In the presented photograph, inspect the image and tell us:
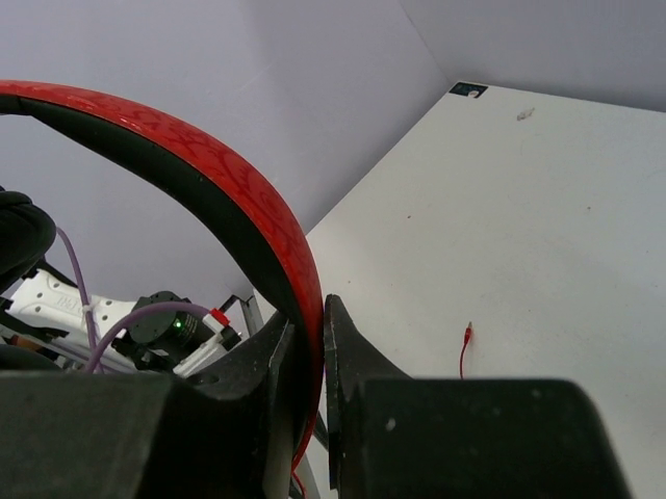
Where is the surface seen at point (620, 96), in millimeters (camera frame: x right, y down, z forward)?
(434, -241, 609)

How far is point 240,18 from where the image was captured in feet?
2.522

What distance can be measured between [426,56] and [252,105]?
41.5 centimetres

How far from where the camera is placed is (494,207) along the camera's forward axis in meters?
0.653

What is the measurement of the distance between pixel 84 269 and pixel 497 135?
887 millimetres

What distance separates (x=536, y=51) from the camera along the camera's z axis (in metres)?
0.675

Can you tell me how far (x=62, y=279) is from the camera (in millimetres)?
557

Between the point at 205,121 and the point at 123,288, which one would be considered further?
the point at 123,288

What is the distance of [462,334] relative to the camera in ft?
1.832

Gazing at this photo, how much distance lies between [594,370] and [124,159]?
1.599 ft

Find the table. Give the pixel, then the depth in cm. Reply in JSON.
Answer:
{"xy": [541, 208], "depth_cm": 59.1}

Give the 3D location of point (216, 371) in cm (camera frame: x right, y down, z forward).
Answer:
(-2.3, 2.3, 8.1)

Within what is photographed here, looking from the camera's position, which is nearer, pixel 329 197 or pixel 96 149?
pixel 96 149

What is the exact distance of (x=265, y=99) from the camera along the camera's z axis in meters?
0.852

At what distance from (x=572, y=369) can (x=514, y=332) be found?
8.2 centimetres

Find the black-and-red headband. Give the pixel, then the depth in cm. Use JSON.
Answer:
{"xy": [234, 192], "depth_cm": 10.1}

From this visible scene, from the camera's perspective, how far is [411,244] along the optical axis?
0.730m

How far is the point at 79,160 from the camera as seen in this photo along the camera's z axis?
778mm

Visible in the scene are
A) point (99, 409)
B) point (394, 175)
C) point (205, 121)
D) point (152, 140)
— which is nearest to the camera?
point (99, 409)
